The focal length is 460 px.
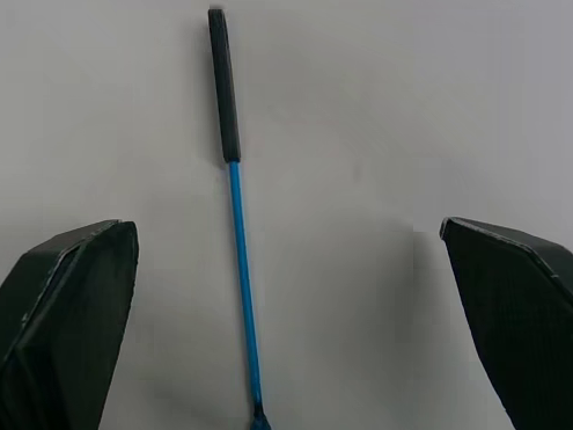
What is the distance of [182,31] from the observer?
0.365ft

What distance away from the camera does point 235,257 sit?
10.6 centimetres

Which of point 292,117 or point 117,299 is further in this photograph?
point 292,117

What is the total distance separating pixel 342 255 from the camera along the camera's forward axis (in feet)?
0.353

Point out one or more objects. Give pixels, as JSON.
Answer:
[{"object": "net", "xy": [241, 247]}]

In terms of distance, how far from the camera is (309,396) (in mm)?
102

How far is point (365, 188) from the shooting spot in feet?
0.361

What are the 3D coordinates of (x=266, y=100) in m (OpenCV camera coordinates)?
(-0.005, -0.028, 0.111)

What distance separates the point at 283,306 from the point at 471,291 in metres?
0.040

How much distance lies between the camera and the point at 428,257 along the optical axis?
0.108 metres

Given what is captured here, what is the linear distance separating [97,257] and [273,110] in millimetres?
56

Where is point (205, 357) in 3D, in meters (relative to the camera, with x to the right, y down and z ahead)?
(-0.018, 0.032, 0.102)

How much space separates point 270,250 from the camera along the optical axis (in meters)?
0.107

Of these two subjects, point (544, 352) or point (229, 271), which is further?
point (229, 271)

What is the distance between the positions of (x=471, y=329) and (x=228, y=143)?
0.066 m

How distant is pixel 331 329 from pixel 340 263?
0.015m

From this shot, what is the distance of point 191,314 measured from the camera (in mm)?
103
